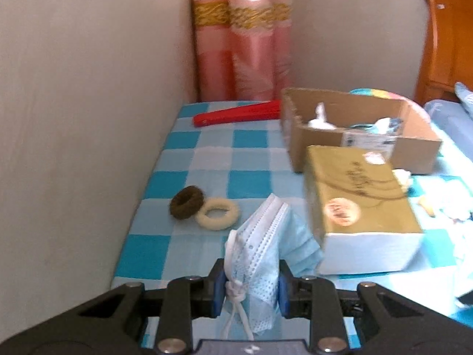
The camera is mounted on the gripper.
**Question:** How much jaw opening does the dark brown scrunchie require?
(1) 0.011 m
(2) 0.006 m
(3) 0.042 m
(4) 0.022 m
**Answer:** 3

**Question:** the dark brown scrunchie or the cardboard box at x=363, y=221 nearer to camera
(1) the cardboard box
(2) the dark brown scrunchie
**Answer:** 1

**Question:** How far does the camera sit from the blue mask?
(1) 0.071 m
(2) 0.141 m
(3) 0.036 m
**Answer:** 2

